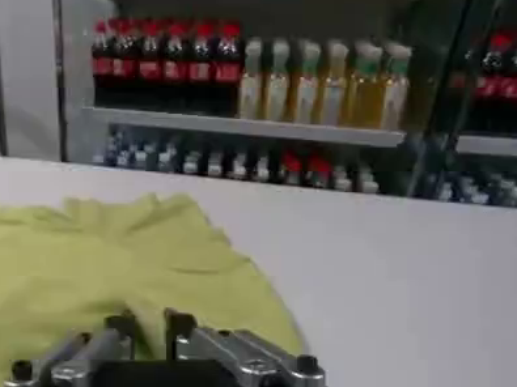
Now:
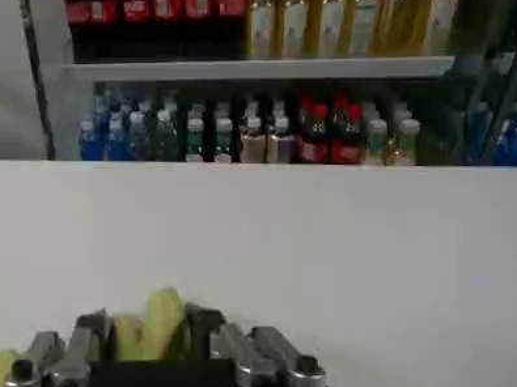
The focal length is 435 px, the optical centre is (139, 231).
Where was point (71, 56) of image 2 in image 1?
[92, 101]
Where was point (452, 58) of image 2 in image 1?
[403, 134]
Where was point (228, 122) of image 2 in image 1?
[218, 168]
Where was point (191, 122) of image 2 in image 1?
[187, 164]
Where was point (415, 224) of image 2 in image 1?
[290, 214]
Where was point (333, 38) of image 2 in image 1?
[307, 108]
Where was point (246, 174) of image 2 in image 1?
[196, 182]
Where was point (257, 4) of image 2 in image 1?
[247, 75]
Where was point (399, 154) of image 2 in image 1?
hidden
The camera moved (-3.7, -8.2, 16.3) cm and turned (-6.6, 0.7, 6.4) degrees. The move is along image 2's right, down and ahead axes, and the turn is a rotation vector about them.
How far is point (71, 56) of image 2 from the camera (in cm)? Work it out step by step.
Match in image 1: (92, 101)
Lens distortion: small
With the camera's turn undone = (92, 101) rotated by (6.6, -0.7, -6.4) degrees = (67, 51)
Disparity in y = 51 - 56 = -5 px, too small to triangulate
Depth ≈ 109.6 cm
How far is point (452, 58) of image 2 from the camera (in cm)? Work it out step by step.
Match in image 1: (403, 134)
Lens distortion: small
With the camera's turn undone = (403, 134) rotated by (6.6, -0.7, -6.4) degrees = (390, 51)
Disparity in x = 390 - 452 = -62 px
Pixels from centre = 390 - 139 = 251 px
Depth = (focal length * move right - pixels from centre * move ahead) / disparity = (435 * (-3.7) - 251 * 16.3) / (-62) = (-1609.5 - 4091.3) / (-62) = -5700.8 / (-62) = 91.9 cm
